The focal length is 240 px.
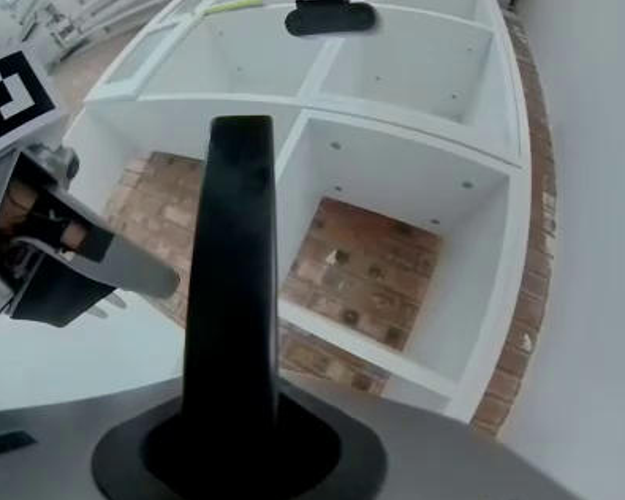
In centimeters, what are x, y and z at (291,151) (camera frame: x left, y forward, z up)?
(2.2, 28.6, 12.3)

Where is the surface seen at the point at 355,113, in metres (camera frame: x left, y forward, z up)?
(-0.061, 0.288, 0.173)

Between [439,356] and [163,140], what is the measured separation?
0.77 m

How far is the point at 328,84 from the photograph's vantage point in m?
0.33

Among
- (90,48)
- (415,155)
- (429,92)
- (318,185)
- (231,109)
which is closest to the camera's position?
(415,155)

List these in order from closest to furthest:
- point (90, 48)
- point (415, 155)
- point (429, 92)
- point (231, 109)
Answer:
point (415, 155), point (231, 109), point (429, 92), point (90, 48)

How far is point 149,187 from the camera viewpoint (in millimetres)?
690

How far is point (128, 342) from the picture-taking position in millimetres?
379

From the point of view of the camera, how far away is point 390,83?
53.7 centimetres

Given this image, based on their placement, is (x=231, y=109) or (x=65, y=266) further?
(x=231, y=109)

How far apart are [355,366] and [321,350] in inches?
3.15

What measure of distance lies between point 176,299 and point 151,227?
26.8 centimetres

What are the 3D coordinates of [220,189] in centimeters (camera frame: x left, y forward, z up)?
(3.5, 8.6, 2.4)

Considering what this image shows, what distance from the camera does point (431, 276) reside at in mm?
538

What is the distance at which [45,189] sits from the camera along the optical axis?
71 mm

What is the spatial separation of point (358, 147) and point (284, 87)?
1.578 feet

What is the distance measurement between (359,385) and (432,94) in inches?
27.19

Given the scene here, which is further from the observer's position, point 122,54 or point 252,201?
point 122,54

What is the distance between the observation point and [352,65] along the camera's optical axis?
1.333 ft

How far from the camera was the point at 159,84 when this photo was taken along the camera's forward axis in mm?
418

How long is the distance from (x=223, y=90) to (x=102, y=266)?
74.3 cm

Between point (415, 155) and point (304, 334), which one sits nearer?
point (415, 155)

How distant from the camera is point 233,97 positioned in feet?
1.06
